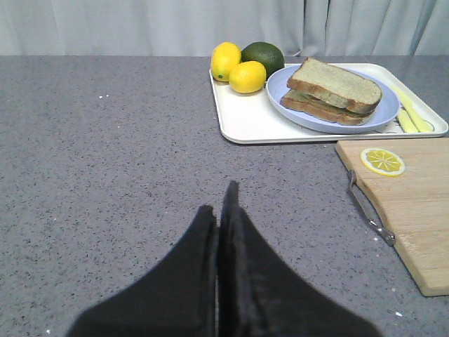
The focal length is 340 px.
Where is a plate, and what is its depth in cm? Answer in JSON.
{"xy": [387, 109], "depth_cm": 58.3}
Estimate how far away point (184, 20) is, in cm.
73.0
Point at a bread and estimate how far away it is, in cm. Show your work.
Pixel: (344, 89)
Edge pixels: (297, 70), (377, 103)
Size in the image = sqrt((377 - 297)^2 + (103 - 70)^2) = 87 px
True size: about 13.7 cm
Distance = focal length * true size / size in the image = 340 * 13.7 / 87 = 53.5 cm
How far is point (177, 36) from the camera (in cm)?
74.8
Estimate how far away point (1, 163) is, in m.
0.463
